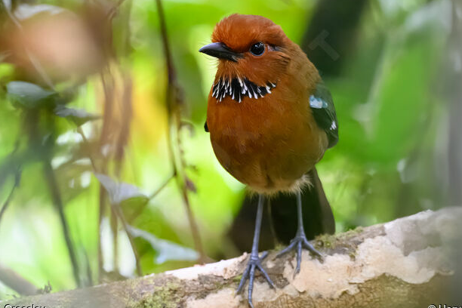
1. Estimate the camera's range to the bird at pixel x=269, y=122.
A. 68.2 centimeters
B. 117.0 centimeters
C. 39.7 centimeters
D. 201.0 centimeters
C. 39.7 centimeters
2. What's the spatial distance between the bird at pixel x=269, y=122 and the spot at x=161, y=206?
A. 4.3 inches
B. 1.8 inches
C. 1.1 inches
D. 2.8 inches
A. 4.3 inches
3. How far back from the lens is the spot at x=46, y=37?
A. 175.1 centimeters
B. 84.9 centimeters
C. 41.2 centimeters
C. 41.2 centimeters
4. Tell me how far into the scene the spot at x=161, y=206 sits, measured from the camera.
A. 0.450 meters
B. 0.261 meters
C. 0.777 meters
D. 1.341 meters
A. 0.450 meters
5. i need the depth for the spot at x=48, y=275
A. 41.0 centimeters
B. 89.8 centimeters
A. 41.0 centimeters
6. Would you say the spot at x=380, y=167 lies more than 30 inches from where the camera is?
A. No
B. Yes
A. No
